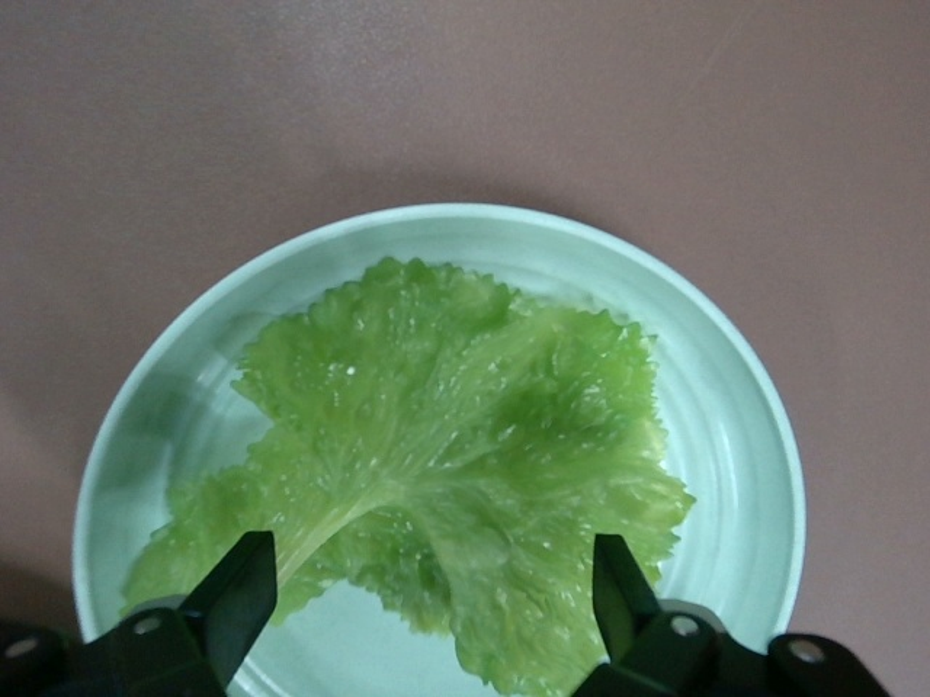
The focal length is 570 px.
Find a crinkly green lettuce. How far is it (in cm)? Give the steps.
Location: (467, 427)
Edges: (394, 609), (473, 273)
Size in the image = √((473 − 394)² + (609 − 273)²) = 345 px
Real size ≈ 9.7 cm
Distance from the camera = focal length × real size ÷ size in the image = 570 × 9.7 ÷ 345 = 16.0 cm
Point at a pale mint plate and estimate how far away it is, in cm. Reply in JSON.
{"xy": [176, 421], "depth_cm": 15.1}
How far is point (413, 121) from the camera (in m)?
0.157
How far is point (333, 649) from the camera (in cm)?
17.6
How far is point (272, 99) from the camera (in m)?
0.152
